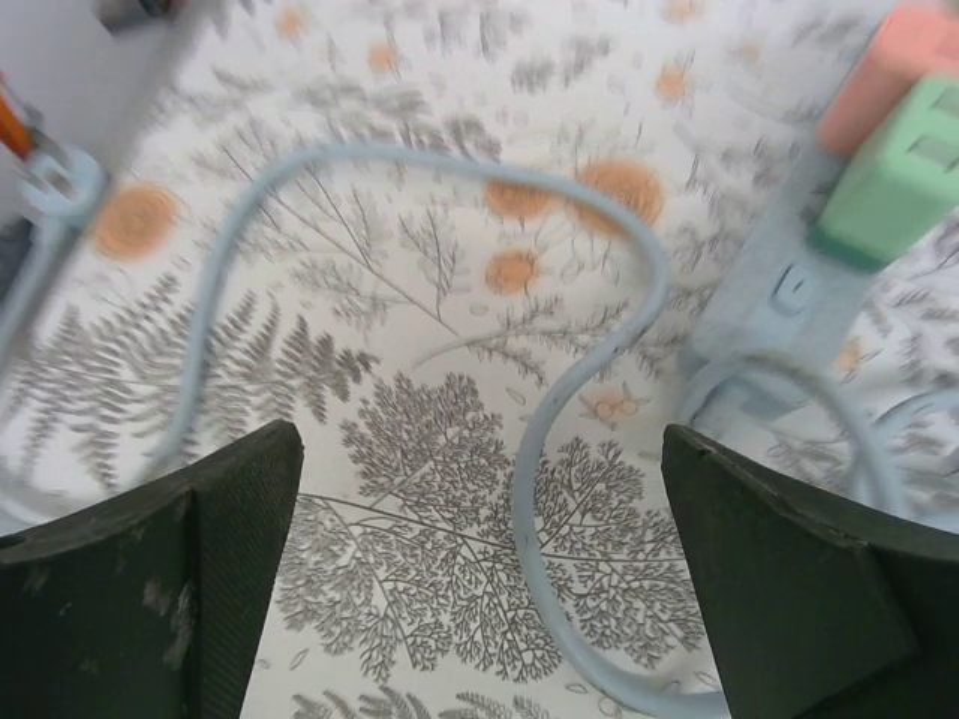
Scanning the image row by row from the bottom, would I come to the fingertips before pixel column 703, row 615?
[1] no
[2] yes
1
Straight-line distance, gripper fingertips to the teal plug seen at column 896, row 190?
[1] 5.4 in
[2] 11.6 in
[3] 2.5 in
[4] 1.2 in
1
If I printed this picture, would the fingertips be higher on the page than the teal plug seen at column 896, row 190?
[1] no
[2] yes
1
